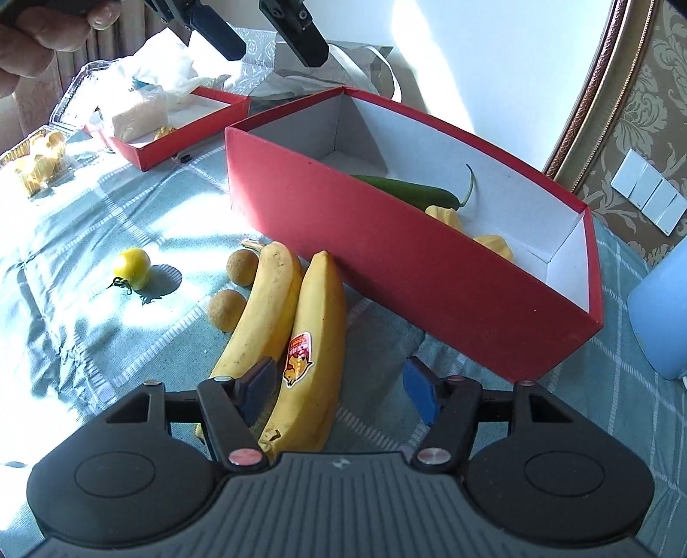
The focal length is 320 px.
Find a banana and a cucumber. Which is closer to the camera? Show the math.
Banana: pixel (299, 425), depth ≈ 15.3 cm
Cucumber: pixel (421, 196), depth ≈ 30.2 cm
Depths: 15.3 < 30.2
Answer: banana
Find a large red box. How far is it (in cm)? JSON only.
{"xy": [523, 316], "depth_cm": 18.1}
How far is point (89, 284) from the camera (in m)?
0.223
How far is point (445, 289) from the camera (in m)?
0.205
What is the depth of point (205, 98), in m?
0.445
